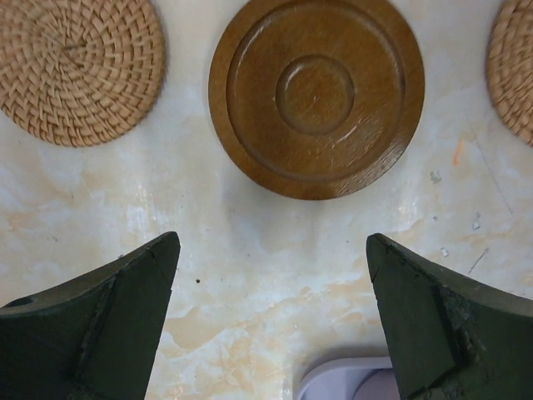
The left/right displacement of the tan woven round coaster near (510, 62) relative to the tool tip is 12 cm right.
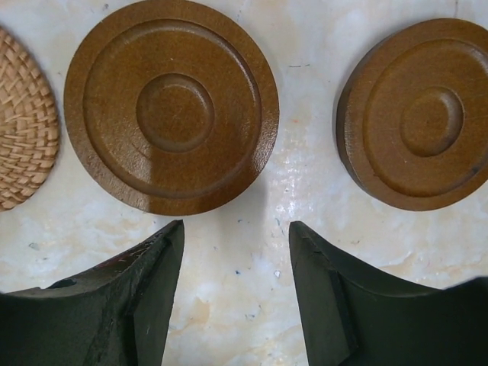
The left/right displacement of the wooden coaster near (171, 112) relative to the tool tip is 3 cm left.
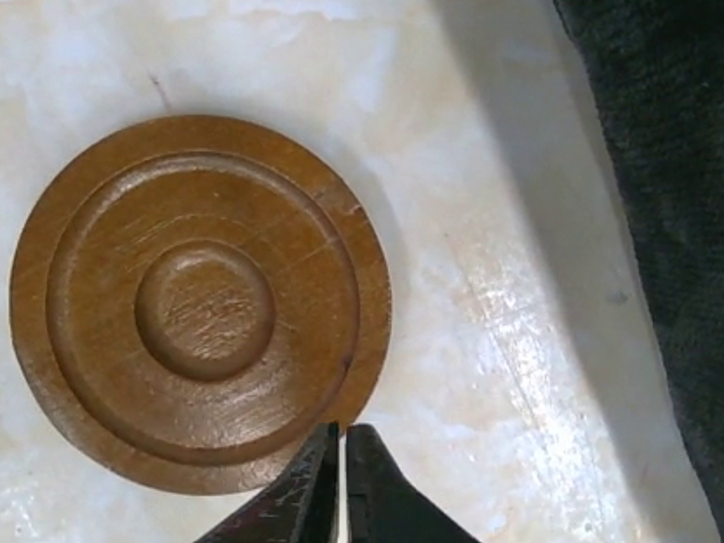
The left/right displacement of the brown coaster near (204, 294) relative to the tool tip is 4 cm left.
